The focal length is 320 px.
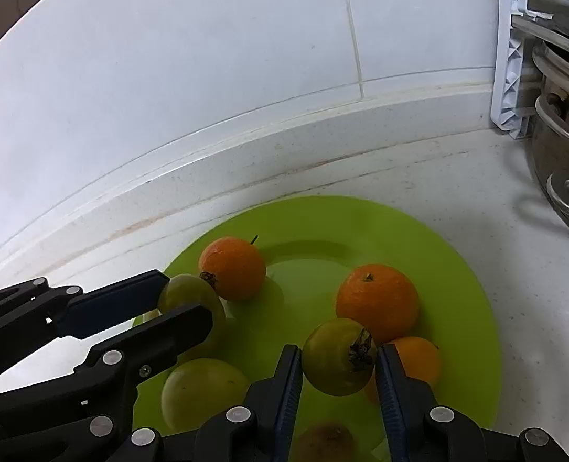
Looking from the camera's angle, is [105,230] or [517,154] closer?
[517,154]

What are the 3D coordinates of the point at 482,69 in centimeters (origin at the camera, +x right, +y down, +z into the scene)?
(17.6, -16.0, 23.4)

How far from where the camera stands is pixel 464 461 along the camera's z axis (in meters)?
0.048

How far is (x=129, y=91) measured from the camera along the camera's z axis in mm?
230

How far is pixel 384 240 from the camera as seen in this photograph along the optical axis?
19.3cm

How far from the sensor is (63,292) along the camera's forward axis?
0.119 meters

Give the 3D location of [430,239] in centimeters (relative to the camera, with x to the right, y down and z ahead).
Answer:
(8.5, 0.4, 17.7)

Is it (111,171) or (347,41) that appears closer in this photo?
(347,41)

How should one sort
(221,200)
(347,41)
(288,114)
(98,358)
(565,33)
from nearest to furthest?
(98,358) < (565,33) < (347,41) < (288,114) < (221,200)

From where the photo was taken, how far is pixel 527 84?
199mm

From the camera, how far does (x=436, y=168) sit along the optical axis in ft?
0.804

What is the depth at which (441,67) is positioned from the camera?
237 millimetres

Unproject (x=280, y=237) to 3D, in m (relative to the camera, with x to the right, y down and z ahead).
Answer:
(-0.003, 0.004, 0.222)

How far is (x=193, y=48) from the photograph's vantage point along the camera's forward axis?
215 mm

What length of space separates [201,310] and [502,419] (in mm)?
155

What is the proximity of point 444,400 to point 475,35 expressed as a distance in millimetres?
288

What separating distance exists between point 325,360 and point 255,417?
0.040m

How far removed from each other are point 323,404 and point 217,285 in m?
0.089

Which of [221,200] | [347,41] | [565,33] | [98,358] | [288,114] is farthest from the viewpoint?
[221,200]

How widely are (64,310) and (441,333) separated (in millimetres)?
179

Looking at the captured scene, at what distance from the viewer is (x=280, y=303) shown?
0.646 feet

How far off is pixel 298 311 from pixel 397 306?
6.8 cm

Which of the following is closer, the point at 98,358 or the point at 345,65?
the point at 98,358
